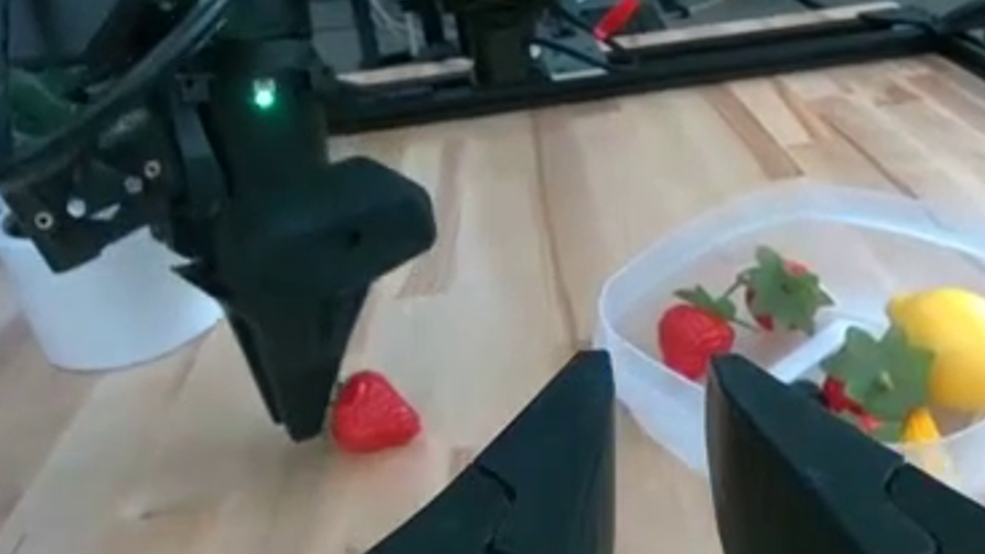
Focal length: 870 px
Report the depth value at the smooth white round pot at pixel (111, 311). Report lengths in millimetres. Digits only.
422
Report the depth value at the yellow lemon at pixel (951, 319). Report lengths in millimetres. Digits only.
319
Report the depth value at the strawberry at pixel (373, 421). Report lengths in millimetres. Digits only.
348
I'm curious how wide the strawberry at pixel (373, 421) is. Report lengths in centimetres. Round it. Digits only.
3
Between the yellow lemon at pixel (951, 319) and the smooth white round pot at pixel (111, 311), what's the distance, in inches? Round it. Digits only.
15
